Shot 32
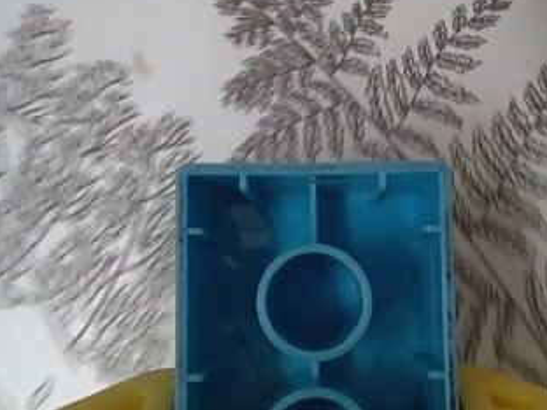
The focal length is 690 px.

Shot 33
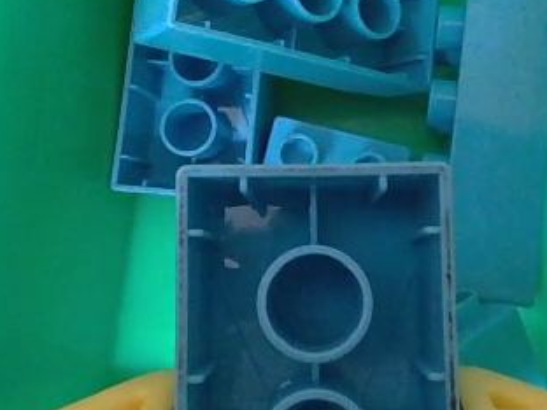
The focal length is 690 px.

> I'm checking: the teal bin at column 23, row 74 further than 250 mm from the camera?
no
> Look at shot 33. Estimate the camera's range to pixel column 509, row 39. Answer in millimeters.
I'd say 133 mm.
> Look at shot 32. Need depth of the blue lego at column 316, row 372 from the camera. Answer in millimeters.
Its depth is about 83 mm.
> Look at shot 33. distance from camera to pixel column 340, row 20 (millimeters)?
138 mm or so.
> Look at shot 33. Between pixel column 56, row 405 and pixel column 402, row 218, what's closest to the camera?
The closer one is pixel column 402, row 218.
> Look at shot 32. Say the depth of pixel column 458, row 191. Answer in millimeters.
Depth: 114 mm.
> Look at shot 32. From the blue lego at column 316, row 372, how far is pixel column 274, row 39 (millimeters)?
About 62 mm, straight-line.
